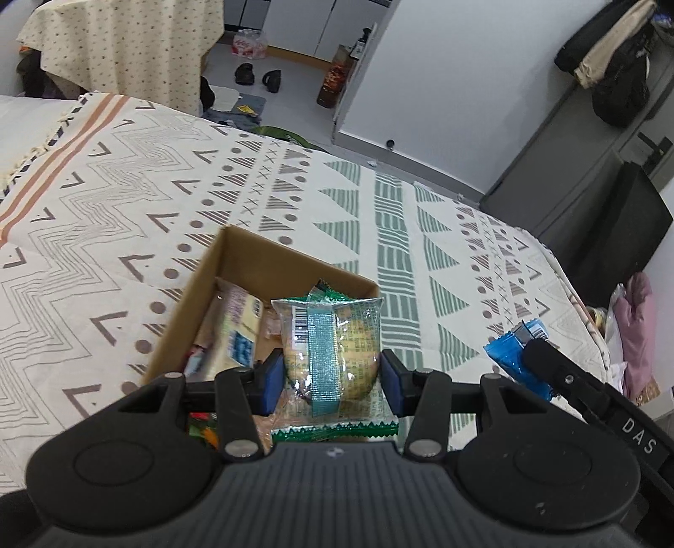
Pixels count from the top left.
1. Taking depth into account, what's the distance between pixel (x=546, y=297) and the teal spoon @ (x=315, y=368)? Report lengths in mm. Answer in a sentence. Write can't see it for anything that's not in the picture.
can't see it
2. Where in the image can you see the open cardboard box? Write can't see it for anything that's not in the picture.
(x=236, y=269)
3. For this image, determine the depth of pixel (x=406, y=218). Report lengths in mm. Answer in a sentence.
The z-distance from the camera to pixel (x=406, y=218) is 535 mm.
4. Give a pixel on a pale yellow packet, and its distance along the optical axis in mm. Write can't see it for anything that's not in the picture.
(x=238, y=328), 264 mm
